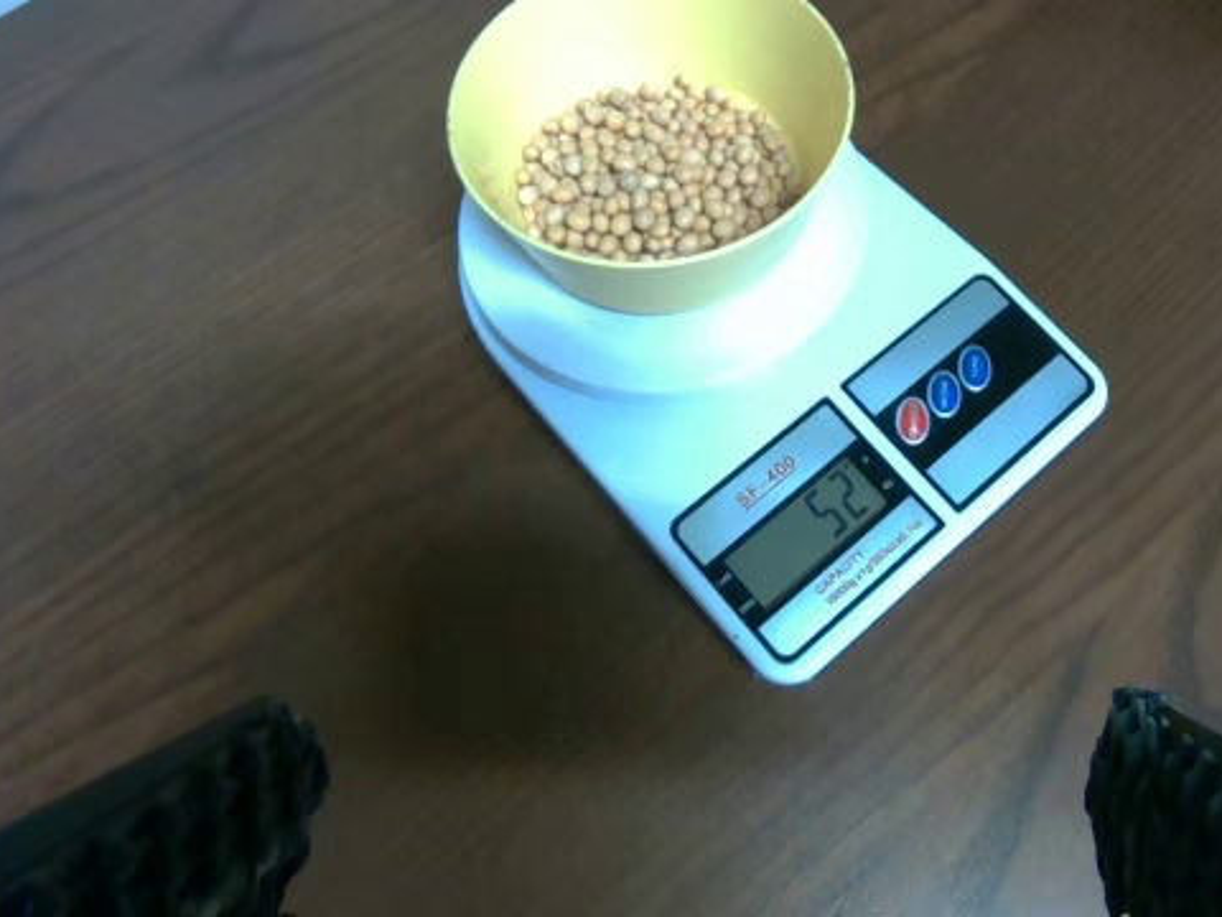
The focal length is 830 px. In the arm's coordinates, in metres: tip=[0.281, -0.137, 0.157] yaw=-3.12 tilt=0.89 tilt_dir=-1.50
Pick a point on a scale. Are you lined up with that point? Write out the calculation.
Scale: pixel (658, 459)
Spot straight below the gripper: (736, 804)
Gap right in the image ≈ -0.024 m
Gap up in the image ≈ 0.100 m
Image right, in the arm's axes = (cos(yaw), sin(yaw)) = (cos(-3.12), sin(-3.12)) = (-1.000, -0.022)
Image up, in the arm's axes = (-sin(yaw), cos(yaw)) = (0.022, -1.000)
Move = gap right × image right + gap up × image up = -0.024 × (-1.000, -0.022) + 0.100 × (0.022, -1.000) = (0.026, -0.099) m
Target = tip + move = (0.281, -0.137) + (0.026, -0.099) = (0.307, -0.236) m
Distance to move = √(0.026² + (-0.099)²) = 0.102 m
Lined up (within 0.02 m)? 0.102 ≥ 0.02, so no
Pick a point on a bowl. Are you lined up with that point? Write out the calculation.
Bowl: pixel (658, 276)
Spot straight below the gripper: (736, 804)
Gap right in the image ≈ -0.019 m
Gap up in the image ≈ 0.130 m
Image right, in the arm's axes = (cos(yaw), sin(yaw)) = (cos(-3.12), sin(-3.12)) = (-1.000, -0.022)
Image up, in the arm's axes = (-sin(yaw), cos(yaw)) = (0.022, -1.000)
Move = gap right × image right + gap up × image up = -0.019 × (-1.000, -0.022) + 0.130 × (0.022, -1.000) = (0.022, -0.130) m
Target = tip + move = (0.281, -0.137) + (0.022, -0.130) = (0.303, -0.267) m
Distance to move = √(0.022² + (-0.130)²) = 0.132 m
Lined up (within 0.02 m)? 0.132 ≥ 0.02, so no
